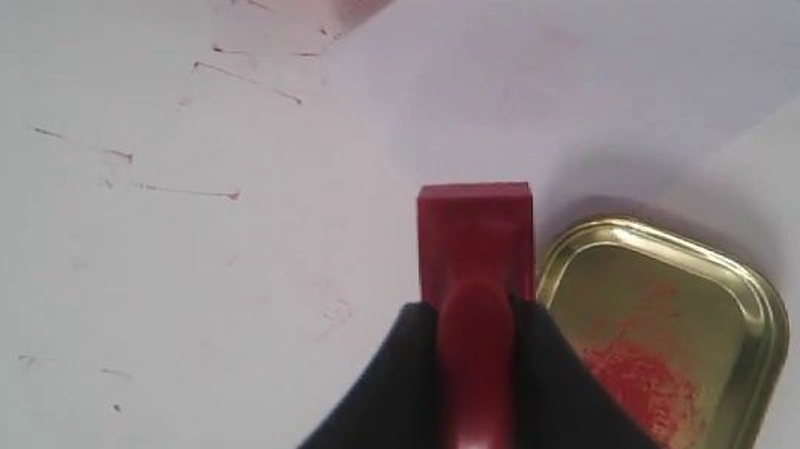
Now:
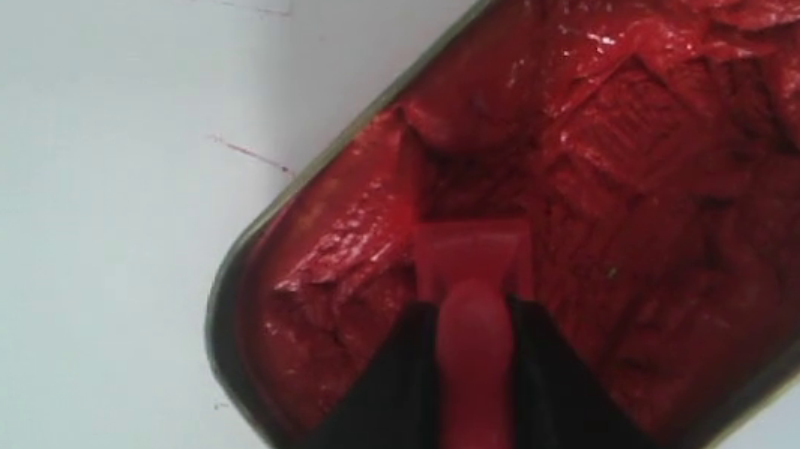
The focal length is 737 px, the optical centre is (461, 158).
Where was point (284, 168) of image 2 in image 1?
out of view
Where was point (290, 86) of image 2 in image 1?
out of view
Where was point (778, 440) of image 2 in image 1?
out of view
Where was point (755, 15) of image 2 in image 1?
out of view
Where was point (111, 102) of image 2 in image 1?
out of view
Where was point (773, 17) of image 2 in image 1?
out of view
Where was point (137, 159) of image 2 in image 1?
out of view
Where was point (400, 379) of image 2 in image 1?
on the gripper
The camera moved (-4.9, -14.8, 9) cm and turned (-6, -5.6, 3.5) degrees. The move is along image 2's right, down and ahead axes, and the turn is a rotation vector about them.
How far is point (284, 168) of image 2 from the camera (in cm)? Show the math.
Match in image 1: out of view, so can't triangulate
Depth by eye ≈ 16.6 cm
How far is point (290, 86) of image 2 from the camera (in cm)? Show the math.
Match in image 1: out of view, so can't triangulate
Depth by eye ≈ 16.3 cm
